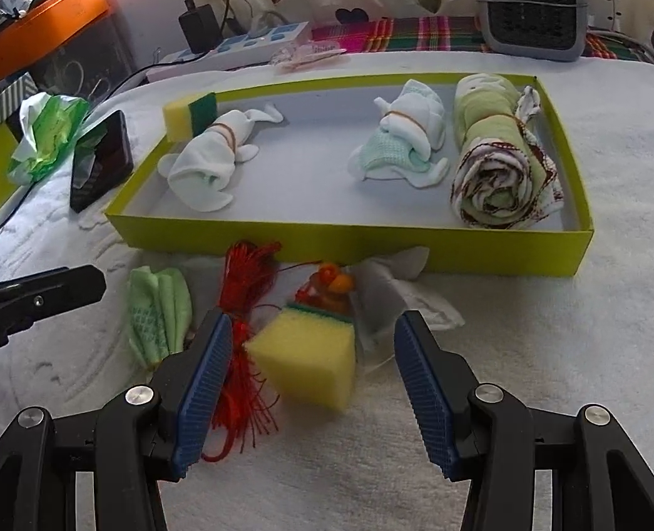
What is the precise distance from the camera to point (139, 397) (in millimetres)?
75

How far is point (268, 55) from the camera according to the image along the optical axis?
438 millimetres

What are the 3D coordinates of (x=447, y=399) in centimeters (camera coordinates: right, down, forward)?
(2.6, 3.0, 7.8)

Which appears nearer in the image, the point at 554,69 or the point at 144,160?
the point at 144,160

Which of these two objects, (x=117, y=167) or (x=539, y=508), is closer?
(x=539, y=508)

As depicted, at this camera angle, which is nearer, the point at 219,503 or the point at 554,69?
the point at 219,503

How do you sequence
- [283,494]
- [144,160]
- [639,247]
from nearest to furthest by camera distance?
[283,494] < [639,247] < [144,160]

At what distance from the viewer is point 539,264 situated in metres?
0.161

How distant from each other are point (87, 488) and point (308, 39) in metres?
0.535

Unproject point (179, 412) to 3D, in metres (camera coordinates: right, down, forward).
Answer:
(-0.031, 0.032, 0.074)

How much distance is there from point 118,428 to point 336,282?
4.72 inches

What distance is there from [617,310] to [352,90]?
0.762 feet

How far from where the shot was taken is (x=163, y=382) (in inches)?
3.29

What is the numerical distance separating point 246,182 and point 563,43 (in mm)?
332

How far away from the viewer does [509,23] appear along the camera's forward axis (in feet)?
0.977

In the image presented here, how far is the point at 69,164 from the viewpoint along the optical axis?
0.383 meters

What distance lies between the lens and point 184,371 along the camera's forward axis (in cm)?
8.8

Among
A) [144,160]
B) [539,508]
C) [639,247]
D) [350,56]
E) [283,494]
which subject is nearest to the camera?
[539,508]

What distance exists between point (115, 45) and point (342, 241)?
0.683 m

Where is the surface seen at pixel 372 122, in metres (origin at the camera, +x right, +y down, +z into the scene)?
(0.034, -0.106, 0.271)

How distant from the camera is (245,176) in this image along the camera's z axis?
0.862 feet

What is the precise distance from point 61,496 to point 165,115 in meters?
0.259

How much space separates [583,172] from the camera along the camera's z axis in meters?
0.202
